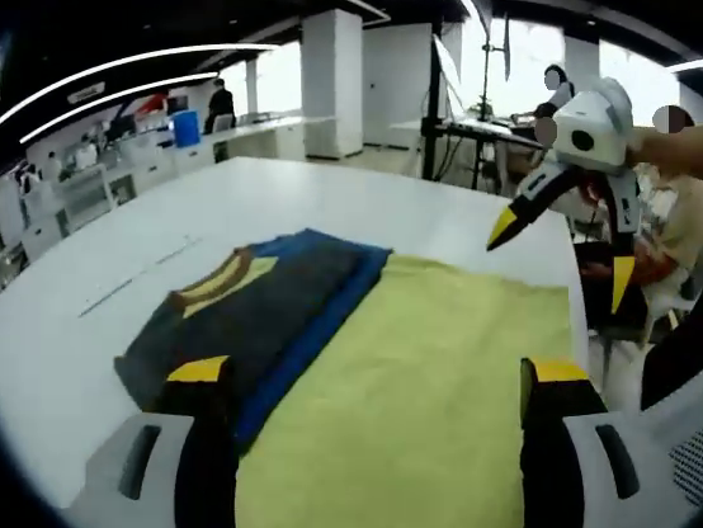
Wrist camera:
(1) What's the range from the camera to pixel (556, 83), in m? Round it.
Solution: ~1.08 m
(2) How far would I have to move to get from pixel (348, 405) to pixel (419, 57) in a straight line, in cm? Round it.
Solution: ~518 cm
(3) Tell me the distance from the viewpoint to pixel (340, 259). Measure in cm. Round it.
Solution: ~33 cm
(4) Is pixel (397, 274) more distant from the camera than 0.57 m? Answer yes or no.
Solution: No
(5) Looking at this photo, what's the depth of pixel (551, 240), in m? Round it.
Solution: ~0.36 m
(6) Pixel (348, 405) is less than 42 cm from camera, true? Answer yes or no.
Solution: Yes
